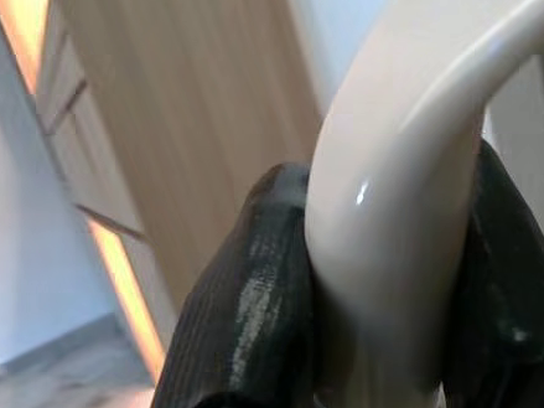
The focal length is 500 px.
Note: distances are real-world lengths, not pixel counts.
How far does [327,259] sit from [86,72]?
34.85 inches

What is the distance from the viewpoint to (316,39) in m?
0.948

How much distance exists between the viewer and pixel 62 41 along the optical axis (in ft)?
3.028

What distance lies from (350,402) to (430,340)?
0.048ft

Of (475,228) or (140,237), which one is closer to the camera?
(475,228)

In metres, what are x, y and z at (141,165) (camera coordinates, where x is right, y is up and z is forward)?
(-0.225, 0.068, 0.894)

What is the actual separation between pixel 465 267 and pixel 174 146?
0.884 m

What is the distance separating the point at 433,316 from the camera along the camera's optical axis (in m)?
0.063

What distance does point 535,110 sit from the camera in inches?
29.16

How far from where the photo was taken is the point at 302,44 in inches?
39.24

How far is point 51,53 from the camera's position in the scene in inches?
43.56

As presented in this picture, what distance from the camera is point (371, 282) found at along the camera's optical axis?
0.062 meters

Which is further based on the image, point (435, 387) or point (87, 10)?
point (87, 10)

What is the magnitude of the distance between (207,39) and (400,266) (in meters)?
0.929

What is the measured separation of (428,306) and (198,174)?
0.884 meters

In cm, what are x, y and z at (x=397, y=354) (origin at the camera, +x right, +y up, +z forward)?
(1.6, -2.0, 6.5)

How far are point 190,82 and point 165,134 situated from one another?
0.106m

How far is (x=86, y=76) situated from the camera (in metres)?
0.860

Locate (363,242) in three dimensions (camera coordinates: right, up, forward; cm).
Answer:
(1.1, -0.5, 6.0)

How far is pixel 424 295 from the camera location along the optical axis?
61mm
